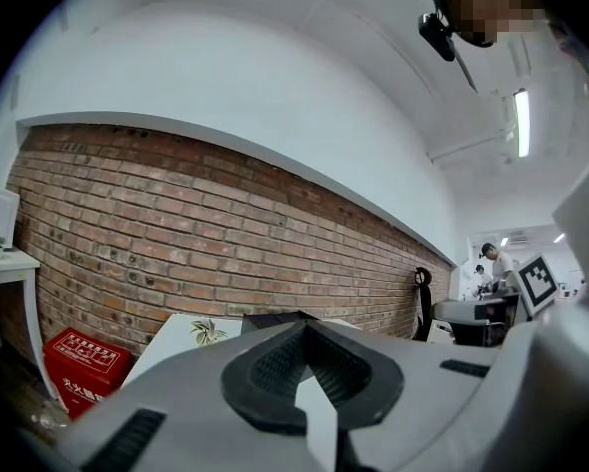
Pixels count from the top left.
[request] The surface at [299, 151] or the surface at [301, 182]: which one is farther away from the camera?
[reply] The surface at [301, 182] sits farther back.
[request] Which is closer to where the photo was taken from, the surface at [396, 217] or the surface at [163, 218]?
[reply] Going with the surface at [163, 218].
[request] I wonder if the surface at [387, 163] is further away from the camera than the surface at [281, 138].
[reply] yes
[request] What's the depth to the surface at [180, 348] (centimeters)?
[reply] I'd say 27.8cm.
